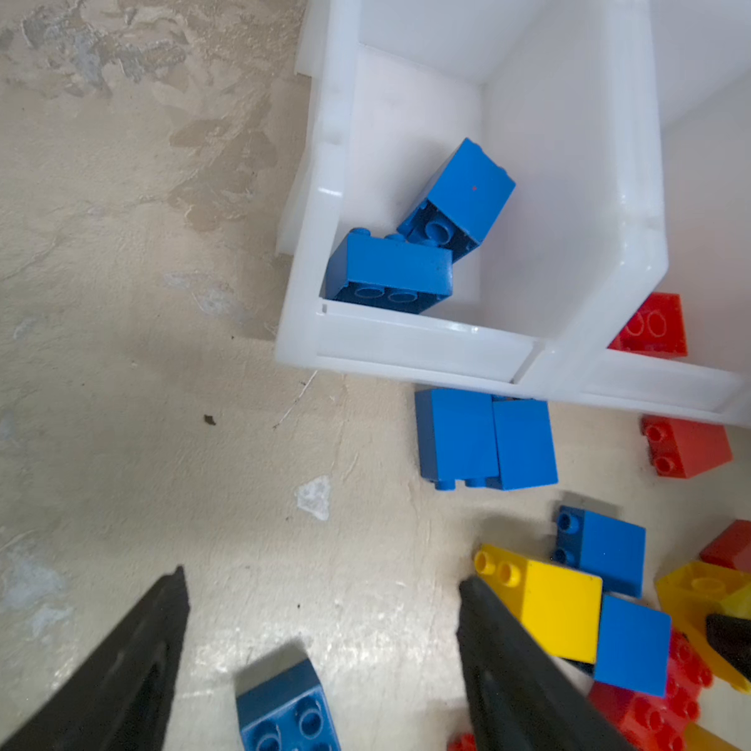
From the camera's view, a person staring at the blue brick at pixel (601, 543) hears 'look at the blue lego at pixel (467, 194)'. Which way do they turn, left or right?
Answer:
Left
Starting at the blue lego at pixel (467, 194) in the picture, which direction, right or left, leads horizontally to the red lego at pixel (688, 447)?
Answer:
Right
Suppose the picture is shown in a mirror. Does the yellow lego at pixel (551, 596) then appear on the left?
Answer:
Yes
